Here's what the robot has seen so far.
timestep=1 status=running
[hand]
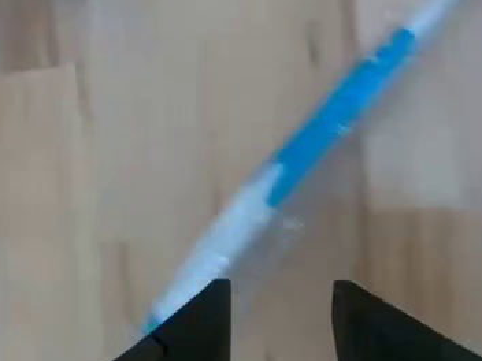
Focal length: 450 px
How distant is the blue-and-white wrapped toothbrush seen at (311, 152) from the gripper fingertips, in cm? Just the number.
4.4
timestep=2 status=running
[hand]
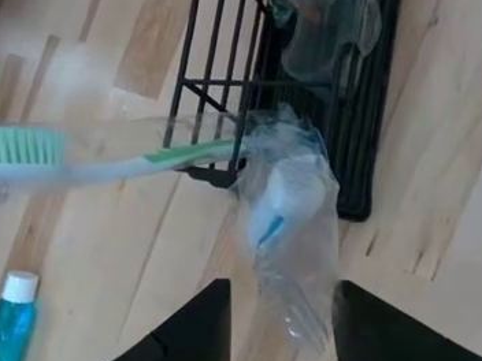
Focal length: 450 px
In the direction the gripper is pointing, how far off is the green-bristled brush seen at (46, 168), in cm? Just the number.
3.2
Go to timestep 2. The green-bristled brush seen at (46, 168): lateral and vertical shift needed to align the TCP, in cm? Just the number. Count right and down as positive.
[-6.8, -2.4]
